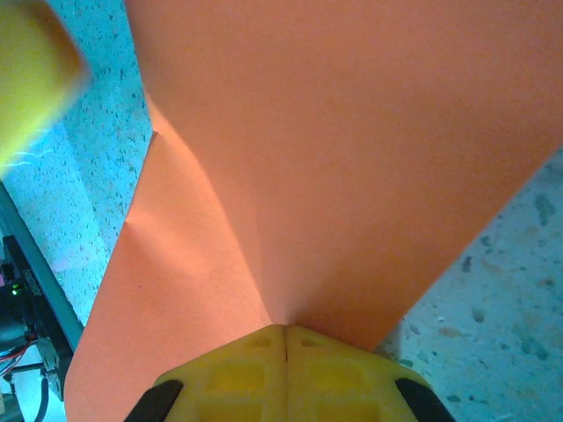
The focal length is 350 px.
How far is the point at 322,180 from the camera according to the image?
77 millimetres

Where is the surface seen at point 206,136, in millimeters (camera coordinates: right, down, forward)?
(-23, -23, 102)

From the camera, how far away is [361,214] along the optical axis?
0.072 m

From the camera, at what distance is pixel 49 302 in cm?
30.9

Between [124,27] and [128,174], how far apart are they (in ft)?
0.187

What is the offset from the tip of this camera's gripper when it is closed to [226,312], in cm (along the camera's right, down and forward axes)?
(-1.9, -0.3, 1.7)

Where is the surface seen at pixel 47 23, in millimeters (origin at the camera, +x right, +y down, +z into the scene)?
(-40, -32, 58)

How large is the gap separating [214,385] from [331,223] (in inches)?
1.61

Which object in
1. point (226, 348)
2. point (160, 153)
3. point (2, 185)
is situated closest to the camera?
point (226, 348)

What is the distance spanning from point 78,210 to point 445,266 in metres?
0.212

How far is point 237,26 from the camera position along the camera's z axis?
0.086m

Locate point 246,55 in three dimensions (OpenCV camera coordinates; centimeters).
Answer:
(-0.9, -4.0, 8.6)

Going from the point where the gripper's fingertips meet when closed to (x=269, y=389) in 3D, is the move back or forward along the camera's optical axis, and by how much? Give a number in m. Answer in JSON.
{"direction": "back", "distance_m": 0.033}

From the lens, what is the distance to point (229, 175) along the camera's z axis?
3.85 inches

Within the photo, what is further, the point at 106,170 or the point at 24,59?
the point at 106,170

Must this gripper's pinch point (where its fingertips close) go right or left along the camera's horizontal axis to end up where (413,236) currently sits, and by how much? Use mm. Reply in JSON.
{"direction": "right", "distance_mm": 23}

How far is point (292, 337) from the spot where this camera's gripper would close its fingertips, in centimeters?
1.4

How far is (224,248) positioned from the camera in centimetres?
10.5

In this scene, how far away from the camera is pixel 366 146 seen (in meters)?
0.069

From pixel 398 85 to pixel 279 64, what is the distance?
0.098ft

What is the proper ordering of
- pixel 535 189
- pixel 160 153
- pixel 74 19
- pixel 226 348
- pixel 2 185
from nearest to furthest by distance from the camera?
pixel 535 189 → pixel 226 348 → pixel 160 153 → pixel 74 19 → pixel 2 185

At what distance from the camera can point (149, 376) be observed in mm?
151

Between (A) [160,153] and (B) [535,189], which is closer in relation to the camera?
(B) [535,189]

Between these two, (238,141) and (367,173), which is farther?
(238,141)

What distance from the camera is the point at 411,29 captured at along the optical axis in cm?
5.8

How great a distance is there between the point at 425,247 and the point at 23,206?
386 millimetres

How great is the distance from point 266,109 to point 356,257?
0.135 feet
